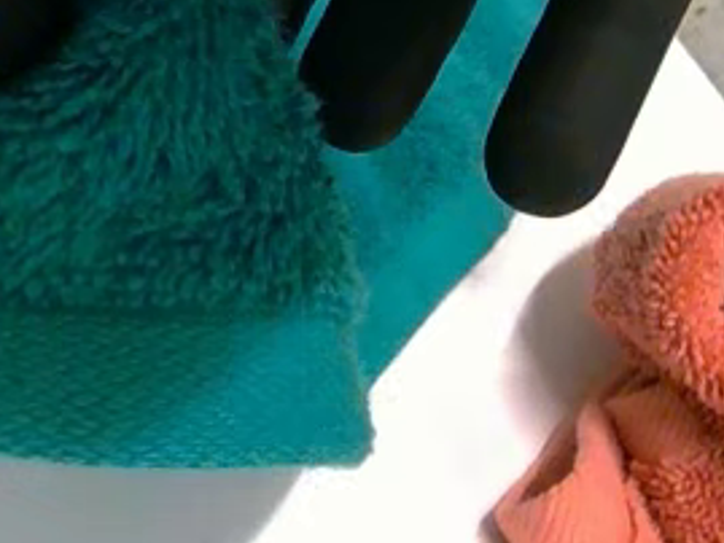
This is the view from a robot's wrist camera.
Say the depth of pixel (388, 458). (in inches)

~7.4 in.

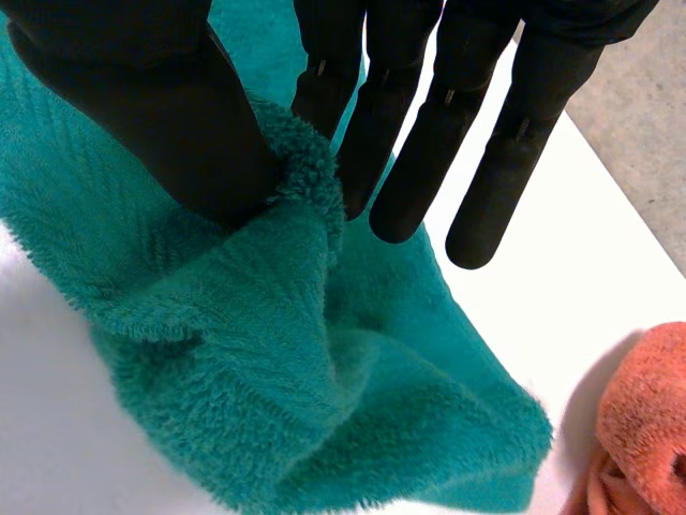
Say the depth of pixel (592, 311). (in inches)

~11.7 in.

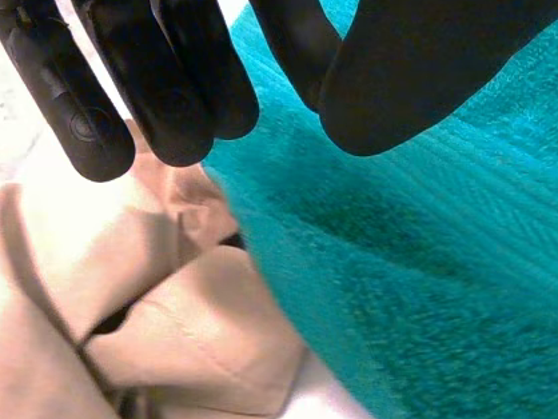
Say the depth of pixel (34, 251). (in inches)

~6.4 in.

